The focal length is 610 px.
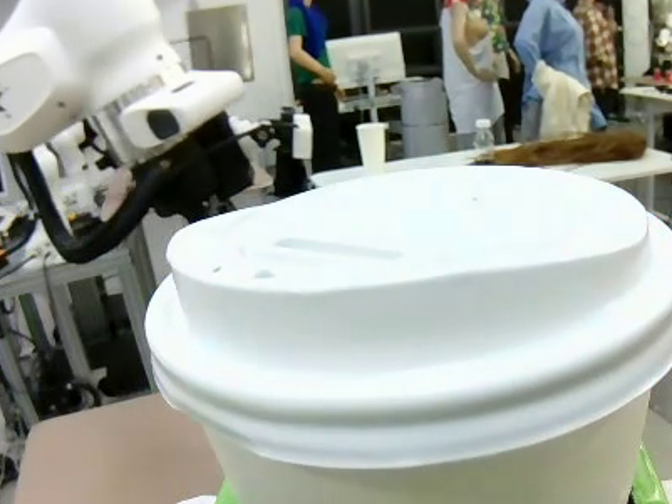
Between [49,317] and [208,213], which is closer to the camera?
[208,213]

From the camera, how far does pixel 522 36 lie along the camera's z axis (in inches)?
103.68

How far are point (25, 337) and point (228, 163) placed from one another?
234.0 cm

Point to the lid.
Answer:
(429, 313)

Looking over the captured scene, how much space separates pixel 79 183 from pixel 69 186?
5.5cm

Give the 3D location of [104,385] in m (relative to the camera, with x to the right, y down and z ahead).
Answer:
(-1.024, 0.573, 2.518)

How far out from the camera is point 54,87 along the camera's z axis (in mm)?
409

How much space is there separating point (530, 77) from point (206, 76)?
8.251ft

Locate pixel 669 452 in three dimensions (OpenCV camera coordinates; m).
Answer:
(0.377, 0.230, 0.599)

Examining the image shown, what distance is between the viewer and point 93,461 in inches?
29.63

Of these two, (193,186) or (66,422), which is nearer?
(193,186)

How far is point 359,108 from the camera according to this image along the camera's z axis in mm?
5093

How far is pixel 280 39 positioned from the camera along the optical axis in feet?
20.024

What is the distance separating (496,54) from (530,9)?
0.522 metres

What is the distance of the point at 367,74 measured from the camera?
491.7 centimetres

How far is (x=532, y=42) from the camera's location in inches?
102.67

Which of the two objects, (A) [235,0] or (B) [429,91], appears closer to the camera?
(B) [429,91]

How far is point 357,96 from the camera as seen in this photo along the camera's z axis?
519.9 centimetres
